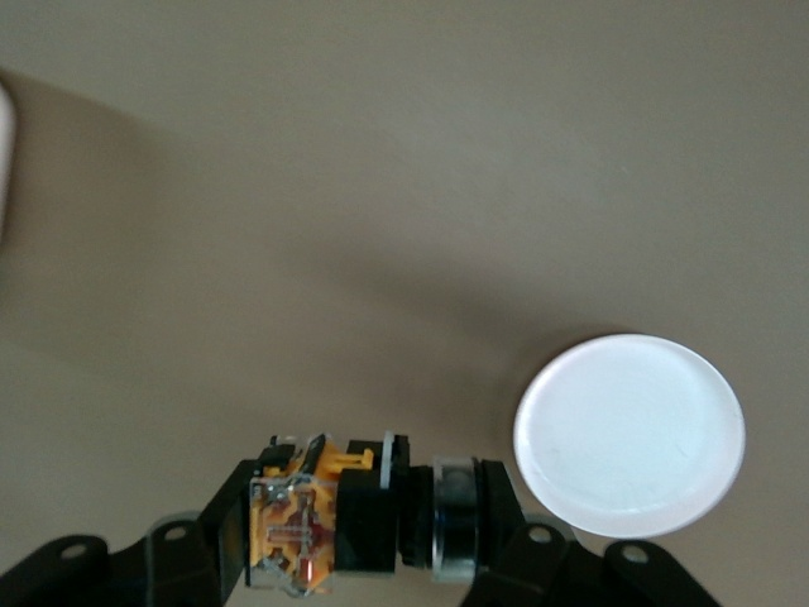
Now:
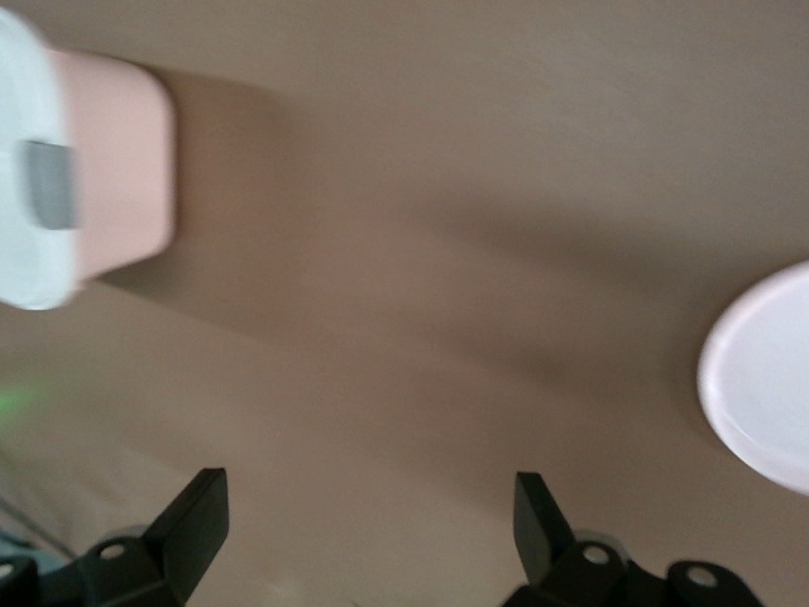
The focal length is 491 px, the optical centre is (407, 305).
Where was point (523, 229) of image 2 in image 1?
[372, 283]
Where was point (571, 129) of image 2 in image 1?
[419, 198]
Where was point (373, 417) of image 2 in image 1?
[212, 460]
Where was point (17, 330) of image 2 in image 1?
out of view
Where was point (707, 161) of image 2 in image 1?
[527, 241]
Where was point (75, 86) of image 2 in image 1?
out of view
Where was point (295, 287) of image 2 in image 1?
[138, 318]
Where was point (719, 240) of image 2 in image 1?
[535, 309]
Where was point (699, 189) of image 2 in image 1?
[521, 263]
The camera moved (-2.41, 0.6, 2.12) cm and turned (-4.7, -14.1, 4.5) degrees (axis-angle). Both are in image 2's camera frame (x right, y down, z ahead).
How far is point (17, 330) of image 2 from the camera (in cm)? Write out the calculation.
In image 1: out of view, so can't triangulate
Depth by eye ≈ 70.6 cm
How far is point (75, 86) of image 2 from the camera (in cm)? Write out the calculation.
In image 1: out of view, so can't triangulate
Depth by eye ≈ 39.2 cm
